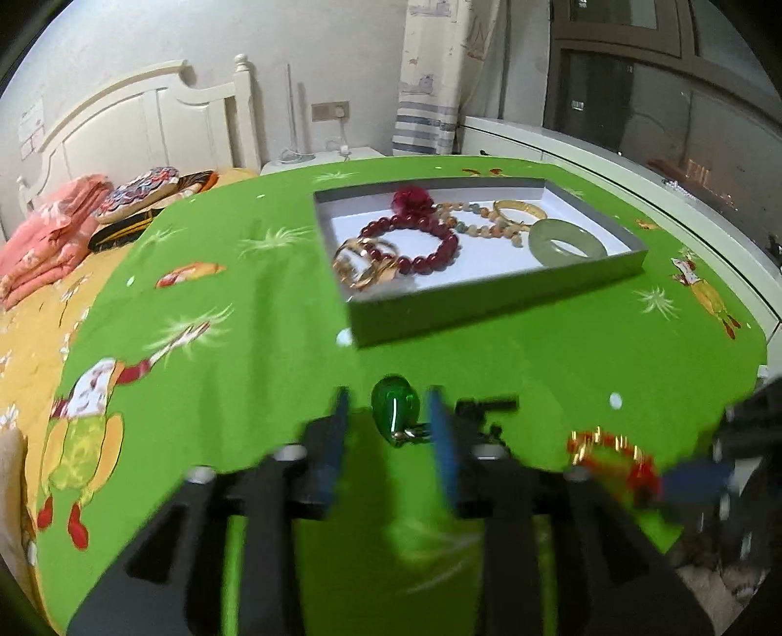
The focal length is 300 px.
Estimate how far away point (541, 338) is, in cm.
16.9
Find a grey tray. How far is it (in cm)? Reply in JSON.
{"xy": [487, 310], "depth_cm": 17.9}
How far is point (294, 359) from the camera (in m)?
0.158
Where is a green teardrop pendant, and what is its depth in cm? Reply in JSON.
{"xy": [394, 409], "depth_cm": 13.0}
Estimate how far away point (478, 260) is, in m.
0.226
